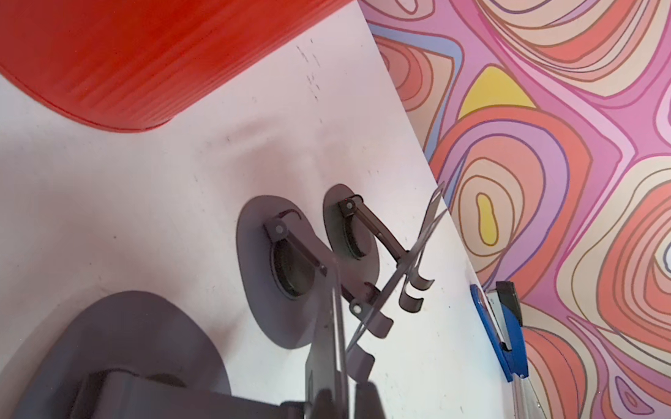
The estimated depth of point column 155, row 46 from the camera is 130 mm.
In this image, the depth of point column 562, row 109 is roughly 633 mm.
Point column 466, row 402 sits 449 mm from the camera.
Point column 436, row 375 lies at roughly 398 mm from the camera.
Relative to the camera, point column 588, row 198 sits at a depth of 668 mm.
